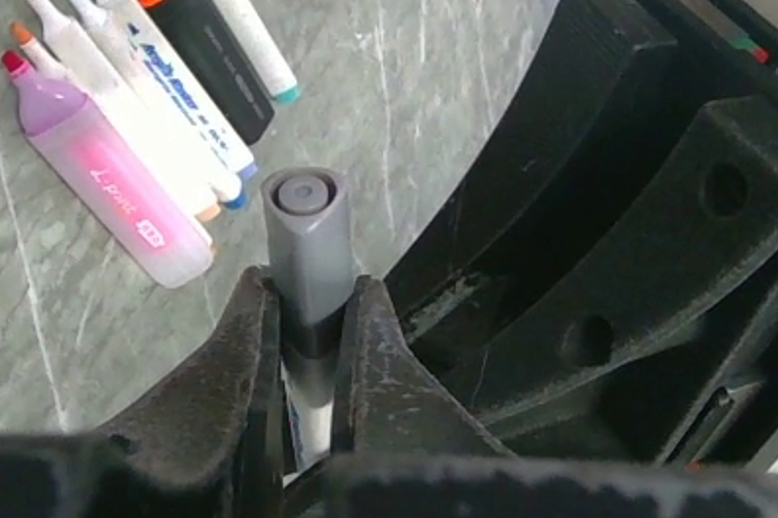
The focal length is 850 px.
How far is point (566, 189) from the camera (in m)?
0.15
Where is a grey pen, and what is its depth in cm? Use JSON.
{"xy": [309, 199], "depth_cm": 11.6}
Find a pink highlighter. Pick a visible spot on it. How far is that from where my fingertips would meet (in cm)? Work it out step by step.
Where the fingertips would meet: pixel (326, 293), depth ≈ 14.9 cm
Pink highlighter: pixel (71, 134), depth ≈ 26.5 cm
Forward = object depth − fingertip depth = 26.5 − 14.9 = 11.6 cm
Right of the fingertips ≈ -8.4 cm
Down from the fingertips ≈ -3.6 cm
Total distance = √(forward² + right² + down²) = √(11.6² + (-8.4)² + (-3.6)²) = 14.8 cm
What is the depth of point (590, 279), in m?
0.14
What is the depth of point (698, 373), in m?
0.14
